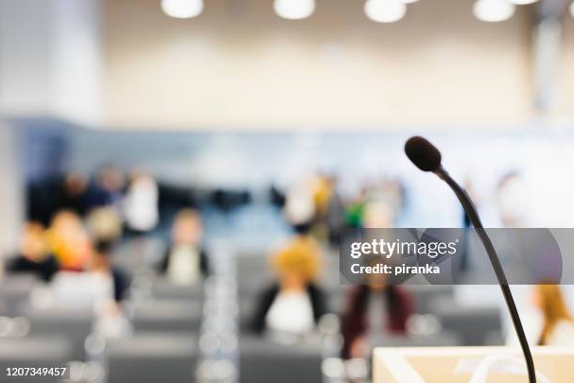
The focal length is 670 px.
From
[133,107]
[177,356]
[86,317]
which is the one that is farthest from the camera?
[133,107]

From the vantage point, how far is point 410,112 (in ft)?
30.5

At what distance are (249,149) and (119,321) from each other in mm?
6002

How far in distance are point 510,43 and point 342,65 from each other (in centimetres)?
237

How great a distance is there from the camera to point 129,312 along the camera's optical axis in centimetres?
548

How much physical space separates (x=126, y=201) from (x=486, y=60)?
18.5ft

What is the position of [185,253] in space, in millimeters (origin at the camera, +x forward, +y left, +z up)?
(6258, 945, -583)

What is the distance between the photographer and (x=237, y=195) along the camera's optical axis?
10977 millimetres

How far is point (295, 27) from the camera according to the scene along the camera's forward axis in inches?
366

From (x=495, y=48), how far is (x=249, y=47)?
343 centimetres

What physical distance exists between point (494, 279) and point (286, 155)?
970cm

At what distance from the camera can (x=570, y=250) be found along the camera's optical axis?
109 centimetres

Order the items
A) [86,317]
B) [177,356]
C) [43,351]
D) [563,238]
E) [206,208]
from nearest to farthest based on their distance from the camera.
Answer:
[563,238]
[43,351]
[177,356]
[86,317]
[206,208]

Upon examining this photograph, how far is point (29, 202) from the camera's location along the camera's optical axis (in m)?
9.10

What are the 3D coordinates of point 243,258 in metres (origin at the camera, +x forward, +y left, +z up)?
(6.84, 0.44, -0.68)

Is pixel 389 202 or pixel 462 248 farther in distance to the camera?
pixel 389 202

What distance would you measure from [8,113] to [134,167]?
3.40 metres

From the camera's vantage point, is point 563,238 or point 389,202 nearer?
point 563,238

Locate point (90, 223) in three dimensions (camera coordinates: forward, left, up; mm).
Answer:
(9298, 2728, -446)

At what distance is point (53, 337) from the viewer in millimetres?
3629

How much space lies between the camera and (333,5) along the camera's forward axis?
30.5 ft

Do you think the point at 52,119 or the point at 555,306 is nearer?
the point at 555,306

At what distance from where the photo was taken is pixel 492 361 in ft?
3.54
